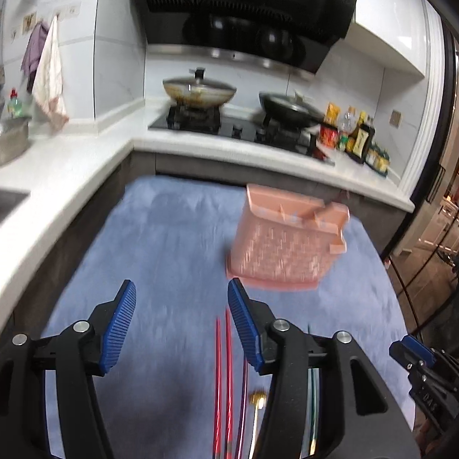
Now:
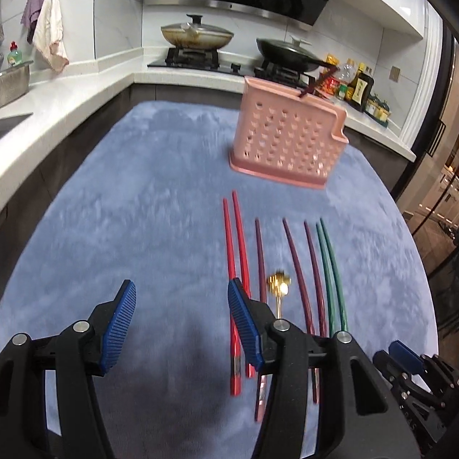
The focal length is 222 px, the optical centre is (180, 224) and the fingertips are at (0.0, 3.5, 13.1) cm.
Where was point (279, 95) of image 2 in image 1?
[280, 223]
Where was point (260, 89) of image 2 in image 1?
[262, 216]
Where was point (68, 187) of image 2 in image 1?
[70, 293]
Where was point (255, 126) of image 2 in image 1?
[254, 243]
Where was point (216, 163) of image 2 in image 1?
[212, 274]
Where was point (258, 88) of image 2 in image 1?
[259, 213]
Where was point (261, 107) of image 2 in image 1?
[262, 227]
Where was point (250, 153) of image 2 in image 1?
[247, 265]
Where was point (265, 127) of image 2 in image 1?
[263, 245]
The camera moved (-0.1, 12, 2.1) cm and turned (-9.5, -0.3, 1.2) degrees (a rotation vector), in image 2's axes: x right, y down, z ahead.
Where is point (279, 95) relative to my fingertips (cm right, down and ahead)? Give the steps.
Same point in image 1: (280, 223)
Lens distortion: too large to triangulate
Depth ≈ 23.6 cm
Right of the camera ≈ 13.1 cm
Down from the camera ≈ -17.1 cm
Offset = (right, down, depth) - fingertips = (13.1, -17.1, 23.6) - (0.0, 3.5, 13.1) = (13.1, -20.6, 10.5) cm
Would the fingertips close on that exact spot? no
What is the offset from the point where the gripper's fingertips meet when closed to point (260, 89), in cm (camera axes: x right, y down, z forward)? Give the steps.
Same point in image 1: (262, 216)
Lens distortion: too large to triangulate
Depth ≈ 23.9 cm
Right of the camera ≈ 10.6 cm
Down from the camera ≈ -17.7 cm
Offset = (right, down, depth) - fingertips = (10.6, -17.7, 23.9) - (0.0, 3.5, 13.1) = (10.6, -21.2, 10.8) cm
Would the fingertips close on that exact spot? no
